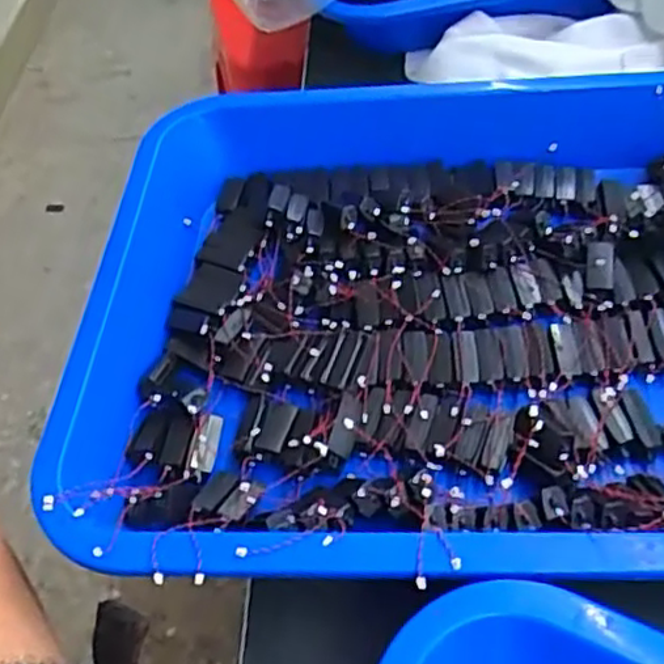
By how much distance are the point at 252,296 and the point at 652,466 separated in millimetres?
189

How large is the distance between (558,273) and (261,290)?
138mm

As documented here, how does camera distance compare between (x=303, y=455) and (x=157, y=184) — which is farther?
(x=157, y=184)

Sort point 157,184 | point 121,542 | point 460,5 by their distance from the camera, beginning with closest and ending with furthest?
point 121,542 → point 157,184 → point 460,5

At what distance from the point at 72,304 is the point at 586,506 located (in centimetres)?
126.5

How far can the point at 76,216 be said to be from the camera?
1.518m

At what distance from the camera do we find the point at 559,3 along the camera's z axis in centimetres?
48.6

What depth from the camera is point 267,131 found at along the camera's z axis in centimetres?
43.1

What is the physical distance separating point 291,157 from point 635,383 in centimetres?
21.7

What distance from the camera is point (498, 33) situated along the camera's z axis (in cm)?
47.6

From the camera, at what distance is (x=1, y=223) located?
1.540m

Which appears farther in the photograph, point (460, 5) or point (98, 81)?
point (98, 81)

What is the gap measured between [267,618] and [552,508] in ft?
0.362

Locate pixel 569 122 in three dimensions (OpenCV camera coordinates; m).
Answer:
(0.124, -0.110, 0.412)

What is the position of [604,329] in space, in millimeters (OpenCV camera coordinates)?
(117, -1, 341)

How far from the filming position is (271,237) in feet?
1.305

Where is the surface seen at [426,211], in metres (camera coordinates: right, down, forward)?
(0.046, -0.059, 0.388)

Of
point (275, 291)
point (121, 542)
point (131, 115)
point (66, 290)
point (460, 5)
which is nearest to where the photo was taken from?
point (121, 542)

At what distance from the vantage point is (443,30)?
0.490m

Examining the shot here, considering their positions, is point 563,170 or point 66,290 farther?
point 66,290

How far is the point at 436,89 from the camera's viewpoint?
408mm

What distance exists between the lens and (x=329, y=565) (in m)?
0.259
